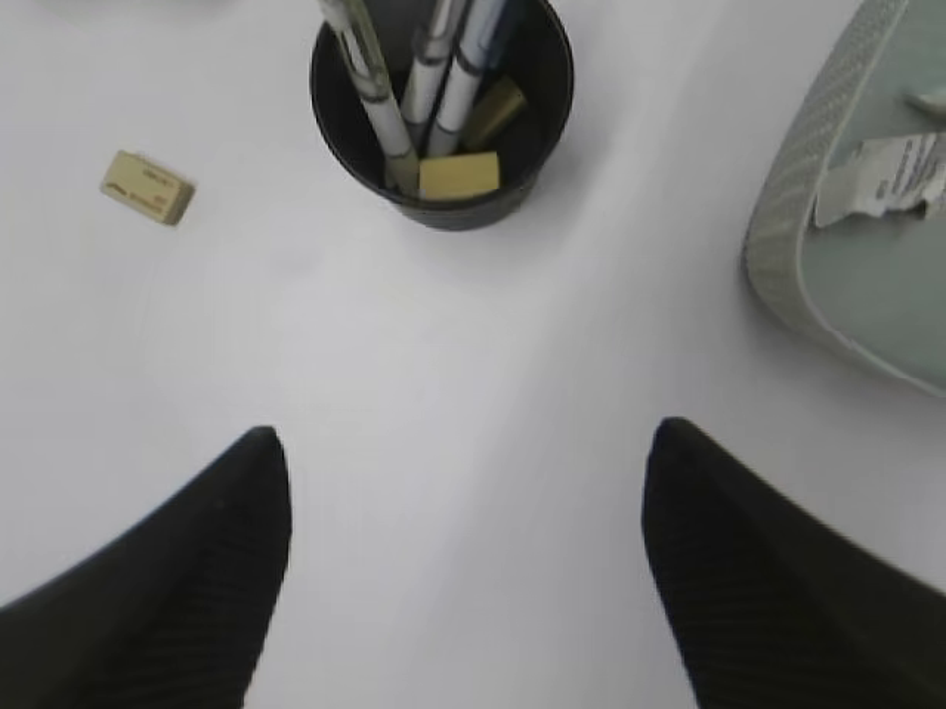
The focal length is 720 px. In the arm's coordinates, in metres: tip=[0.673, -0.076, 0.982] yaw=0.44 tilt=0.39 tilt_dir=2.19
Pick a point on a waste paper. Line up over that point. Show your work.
Waste paper: at (884, 170)
Going straight down, the gripper lands at: (492, 364)
Offset right in the image ≈ 0.155 m
Offset up in the image ≈ 0.080 m
Image right, in the arm's axes = (cos(yaw), sin(yaw)) = (cos(0.44), sin(0.44)) = (0.905, 0.426)
Image up, in the arm's axes = (-sin(yaw), cos(yaw)) = (-0.426, 0.905)
Move = offset right × image right + offset up × image up = 0.155 × (0.905, 0.426) + 0.080 × (-0.426, 0.905) = (0.106, 0.138) m
New position = tip + move = (0.673, -0.076) + (0.106, 0.138) = (0.779, 0.062) m
Length of the move = √(0.106² + 0.138²) = 0.174 m
Lined up already (within 0.02 m)? 0.174 ≥ 0.02, so no
